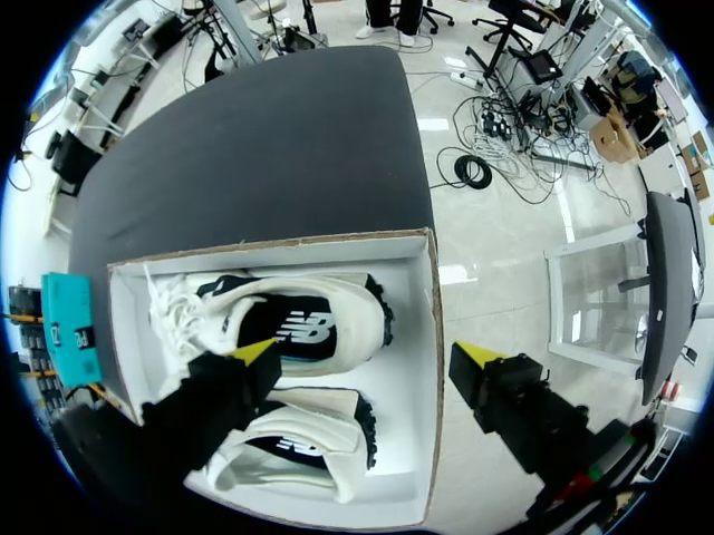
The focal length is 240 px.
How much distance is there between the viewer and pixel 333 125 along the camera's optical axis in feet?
0.889

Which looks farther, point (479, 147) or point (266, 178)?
point (479, 147)

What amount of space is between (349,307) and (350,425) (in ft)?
0.400

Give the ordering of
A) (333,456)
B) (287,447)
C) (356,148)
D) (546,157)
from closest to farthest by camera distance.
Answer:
1. (333,456)
2. (287,447)
3. (356,148)
4. (546,157)

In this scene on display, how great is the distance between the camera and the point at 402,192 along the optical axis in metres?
0.256

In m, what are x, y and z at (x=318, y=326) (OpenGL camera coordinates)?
(-0.037, -0.054, -0.193)

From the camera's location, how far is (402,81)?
0.908 feet

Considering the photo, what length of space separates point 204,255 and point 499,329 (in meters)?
1.187

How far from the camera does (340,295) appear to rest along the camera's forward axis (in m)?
0.144

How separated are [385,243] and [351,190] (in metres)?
0.129

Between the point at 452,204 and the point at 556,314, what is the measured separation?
83.4 cm

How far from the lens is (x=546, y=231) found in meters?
1.009

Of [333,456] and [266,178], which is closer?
[333,456]

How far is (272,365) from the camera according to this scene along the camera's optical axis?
0.092m

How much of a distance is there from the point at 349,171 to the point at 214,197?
0.189m

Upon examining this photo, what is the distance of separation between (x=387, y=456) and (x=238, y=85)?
2.063ft

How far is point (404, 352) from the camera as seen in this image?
0.746ft

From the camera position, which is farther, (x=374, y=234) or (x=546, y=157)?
(x=546, y=157)

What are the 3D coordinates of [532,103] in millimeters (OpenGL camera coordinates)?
(1042, 975, -889)

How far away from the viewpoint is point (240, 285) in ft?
0.566

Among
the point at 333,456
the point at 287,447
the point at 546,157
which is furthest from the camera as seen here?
the point at 546,157

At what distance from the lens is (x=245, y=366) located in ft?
0.229

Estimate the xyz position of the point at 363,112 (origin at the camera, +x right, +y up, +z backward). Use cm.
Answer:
(0.1, 20.4, -27.1)
